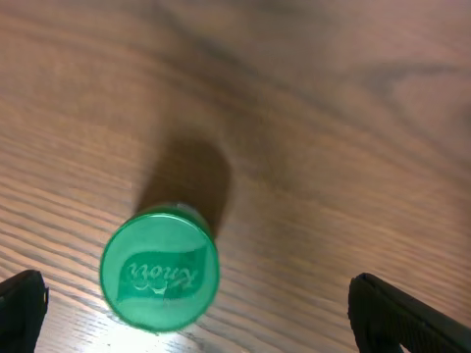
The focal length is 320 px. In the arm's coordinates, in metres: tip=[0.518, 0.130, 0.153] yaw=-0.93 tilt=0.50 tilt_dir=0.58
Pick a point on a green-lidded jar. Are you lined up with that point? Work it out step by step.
Green-lidded jar: at (160, 269)
Where the gripper would land: (189, 243)
Offset right in the picture ≈ -0.017 m
Offset up in the picture ≈ -0.014 m
Picture right, in the arm's axes = (cos(yaw), sin(yaw)) = (cos(-0.93), sin(-0.93)) = (0.598, -0.802)
Picture up, in the arm's axes = (-sin(yaw), cos(yaw)) = (0.802, 0.598)
Move = offset right * picture right + offset up * picture up = -0.017 * (0.598, -0.802) + (-0.014) * (0.802, 0.598) = (-0.021, 0.005) m
Target = tip + move = (0.518, 0.130) + (-0.021, 0.005) = (0.497, 0.135) m
Length of the move = sqrt((-0.021)^2 + 0.005^2) = 0.022 m
Lined up (within 0.02 m)? 0.022 >= 0.02, so no
